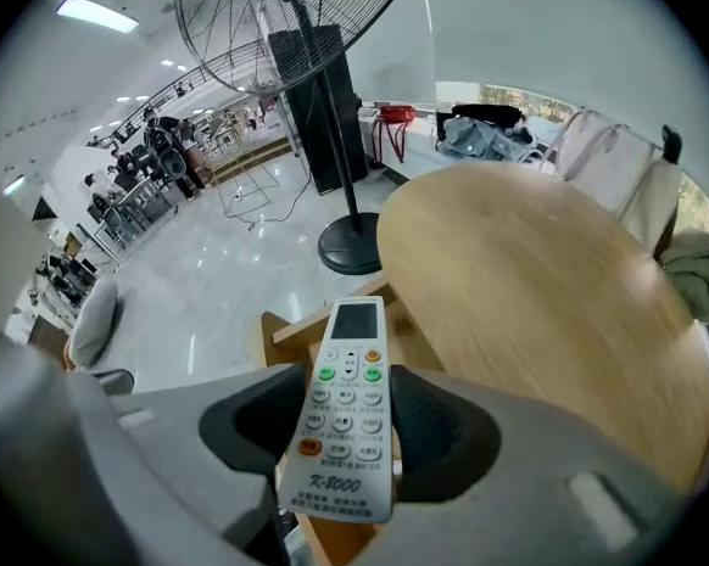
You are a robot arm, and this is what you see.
<question>Please report the distance between the lens and the white remote control located at (355, 346). Use cm.</question>
<answer>It's 10.8 cm away.</answer>
<question>From this vantage point, how far off is the spot at (481, 297)? Use cm.</question>
<answer>15.1 cm from the camera.</answer>
<question>From the camera, how far is the spot at (212, 167)? Use cm.</question>
<answer>That's 230.9 cm.</answer>
<question>How far does the spot at (437, 309) lie from the point of view of this shot? Use cm.</question>
<answer>Roughly 15.5 cm.</answer>
<question>the depth at the spot at (283, 196)? Use cm.</question>
<answer>Around 135.4 cm.</answer>
<question>Does the spot at (341, 256) appear closer to the camera than the spot at (506, 172) in this picture? Reply YES or NO.</question>
<answer>NO.</answer>
